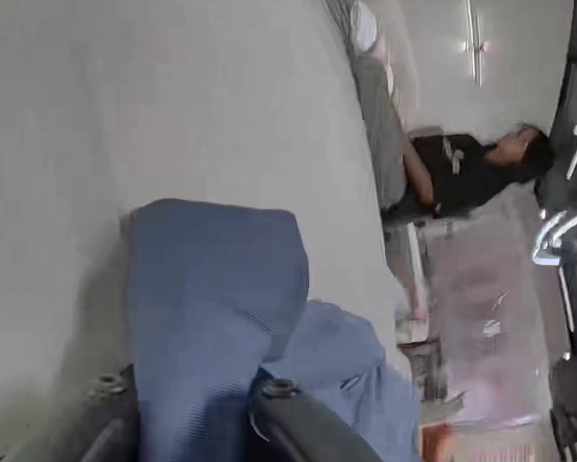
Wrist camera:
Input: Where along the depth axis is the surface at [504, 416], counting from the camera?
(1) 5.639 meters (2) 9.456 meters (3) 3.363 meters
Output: (1) 5.639 meters
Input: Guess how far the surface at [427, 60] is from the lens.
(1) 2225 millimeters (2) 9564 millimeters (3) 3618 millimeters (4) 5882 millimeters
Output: (3) 3618 millimeters
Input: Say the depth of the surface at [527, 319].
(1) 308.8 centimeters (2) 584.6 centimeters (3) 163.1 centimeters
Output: (2) 584.6 centimeters
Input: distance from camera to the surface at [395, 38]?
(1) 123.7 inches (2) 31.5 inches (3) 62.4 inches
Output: (1) 123.7 inches
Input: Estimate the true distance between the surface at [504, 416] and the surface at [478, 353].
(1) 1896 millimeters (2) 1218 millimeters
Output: (2) 1218 millimeters
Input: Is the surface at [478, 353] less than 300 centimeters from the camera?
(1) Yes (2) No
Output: (2) No
